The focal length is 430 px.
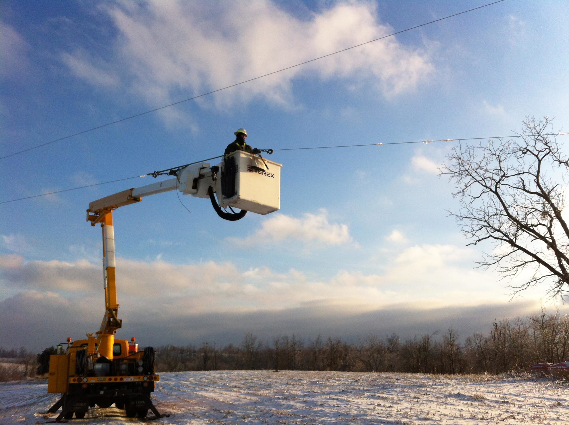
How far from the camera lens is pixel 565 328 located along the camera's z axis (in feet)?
115

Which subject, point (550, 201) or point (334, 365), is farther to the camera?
point (334, 365)

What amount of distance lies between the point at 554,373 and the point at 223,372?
19.4 meters

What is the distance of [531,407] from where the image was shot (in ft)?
38.5

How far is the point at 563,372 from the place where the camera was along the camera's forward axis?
1983 cm

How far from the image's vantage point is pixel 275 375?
2573 centimetres

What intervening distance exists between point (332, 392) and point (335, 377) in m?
7.82

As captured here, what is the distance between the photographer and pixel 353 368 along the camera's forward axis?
75812mm

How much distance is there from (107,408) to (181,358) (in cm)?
6604

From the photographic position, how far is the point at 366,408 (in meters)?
11.6

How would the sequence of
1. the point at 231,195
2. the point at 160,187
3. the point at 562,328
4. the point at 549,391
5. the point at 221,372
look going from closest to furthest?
the point at 231,195
the point at 160,187
the point at 549,391
the point at 221,372
the point at 562,328

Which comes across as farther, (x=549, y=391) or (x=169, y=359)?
(x=169, y=359)

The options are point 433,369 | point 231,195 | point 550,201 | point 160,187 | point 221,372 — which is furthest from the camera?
point 433,369

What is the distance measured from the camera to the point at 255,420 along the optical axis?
10.5 metres

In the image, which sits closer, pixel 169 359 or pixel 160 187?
pixel 160 187

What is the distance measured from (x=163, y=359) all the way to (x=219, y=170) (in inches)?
2815

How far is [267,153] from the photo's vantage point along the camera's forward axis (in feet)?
26.1

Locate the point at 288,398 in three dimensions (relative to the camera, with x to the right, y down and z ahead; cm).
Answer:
(12, 609, 1402)

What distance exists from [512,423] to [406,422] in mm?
2305

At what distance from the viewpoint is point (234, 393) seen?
1638 centimetres

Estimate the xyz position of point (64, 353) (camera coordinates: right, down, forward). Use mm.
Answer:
(-6438, 4120, 12477)

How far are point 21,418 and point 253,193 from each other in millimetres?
9903

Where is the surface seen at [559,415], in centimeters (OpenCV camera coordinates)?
(684, 505, 1062)
